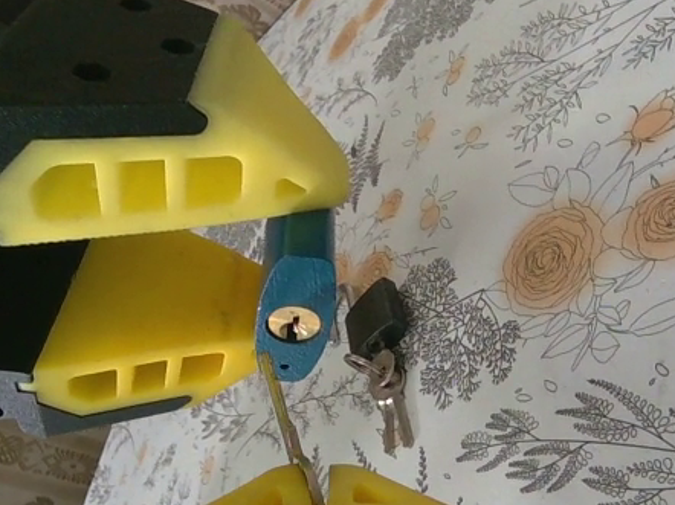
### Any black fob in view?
yes

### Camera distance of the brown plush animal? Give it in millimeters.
I can't spot any brown plush animal.

